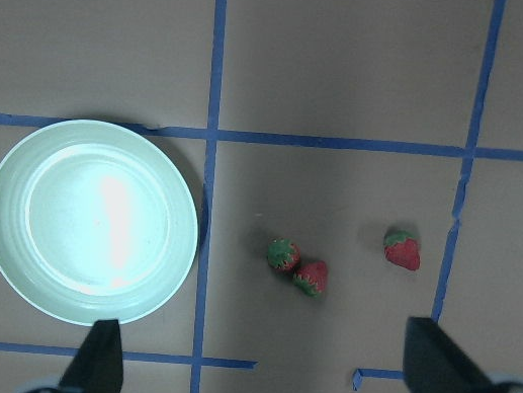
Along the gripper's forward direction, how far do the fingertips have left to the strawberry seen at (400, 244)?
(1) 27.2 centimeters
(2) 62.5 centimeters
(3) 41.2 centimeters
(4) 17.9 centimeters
(1) 27.2 centimeters
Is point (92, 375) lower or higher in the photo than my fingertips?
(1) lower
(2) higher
(1) lower
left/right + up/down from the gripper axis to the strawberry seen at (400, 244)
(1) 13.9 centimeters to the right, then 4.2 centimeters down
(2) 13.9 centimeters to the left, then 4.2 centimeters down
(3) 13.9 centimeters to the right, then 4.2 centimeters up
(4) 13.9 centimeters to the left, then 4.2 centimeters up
(1) 13.9 centimeters to the right, then 4.2 centimeters down
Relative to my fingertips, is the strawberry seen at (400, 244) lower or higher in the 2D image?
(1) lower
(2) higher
(2) higher
